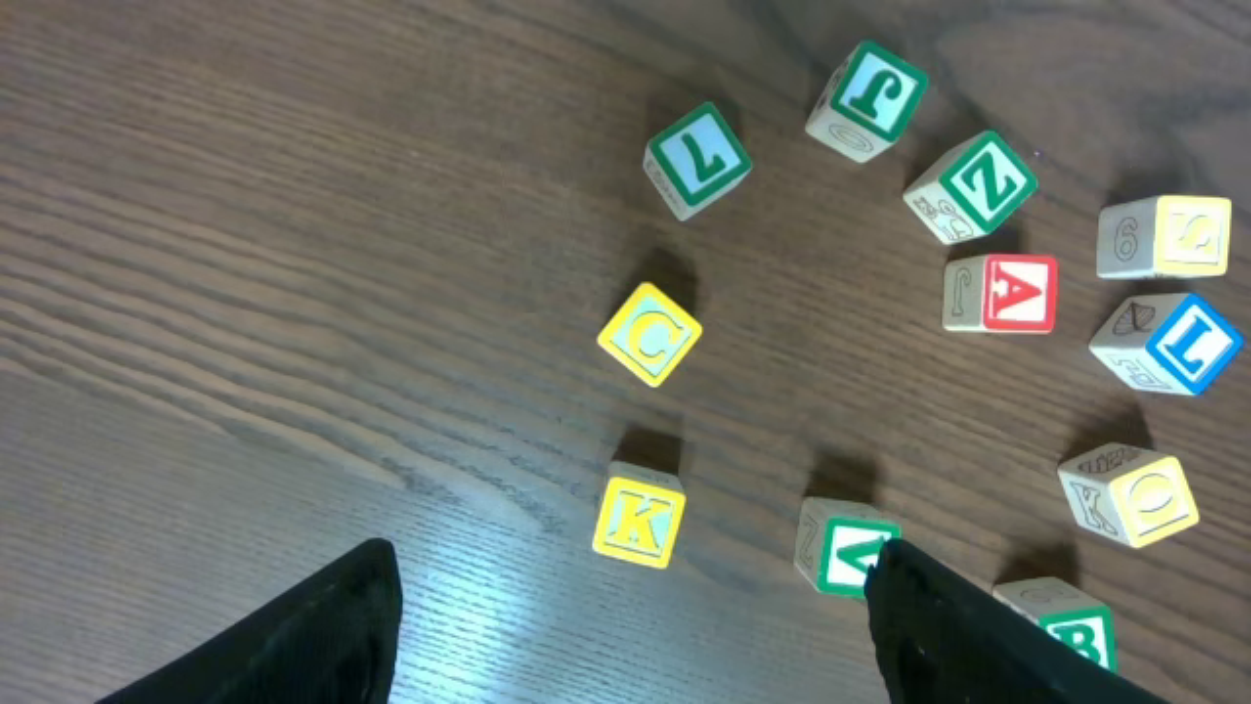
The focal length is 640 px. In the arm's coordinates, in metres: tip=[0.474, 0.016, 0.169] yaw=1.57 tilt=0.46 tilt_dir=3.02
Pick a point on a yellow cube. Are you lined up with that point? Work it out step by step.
Yellow cube: pixel (649, 335)
Spot straight below the gripper: (603, 431)
Offset right in the picture ~ 0.017 m
Offset up in the picture ~ 0.040 m
Picture right, in the arm's axes = (cos(yaw), sin(yaw)) = (cos(1.57), sin(1.57)) = (0.001, 1.000)
Picture up, in the arm's axes = (-sin(yaw), cos(yaw)) = (-1.000, 0.001)
Move = offset right * picture right + offset up * picture up = 0.017 * (0.001, 1.000) + 0.040 * (-1.000, 0.001) = (-0.040, 0.017) m
New position = tip + move = (0.474, 0.016) + (-0.040, 0.017) = (0.434, 0.033) m
Length of the move = sqrt((-0.040)**2 + 0.017**2) = 0.043 m
Lined up (within 0.02 m)? 0.043 >= 0.02, so no
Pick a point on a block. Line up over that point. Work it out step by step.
Block: pixel (1165, 343)
Spot straight below the gripper: (603, 431)
Offset right in the picture ~ 0.220 m
Offset up in the picture ~ 0.039 m
Picture right, in the arm's axes = (cos(yaw), sin(yaw)) = (cos(1.57), sin(1.57)) = (0.001, 1.000)
Picture up, in the arm's axes = (-sin(yaw), cos(yaw)) = (-1.000, 0.001)
Move = offset right * picture right + offset up * picture up = 0.220 * (0.001, 1.000) + 0.039 * (-1.000, 0.001) = (-0.039, 0.220) m
New position = tip + move = (0.474, 0.016) + (-0.039, 0.220) = (0.435, 0.236) m
Length of the move = sqrt((-0.039)**2 + 0.220**2) = 0.223 m
Already lined up (within 0.02 m)? 0.223 >= 0.02, so no
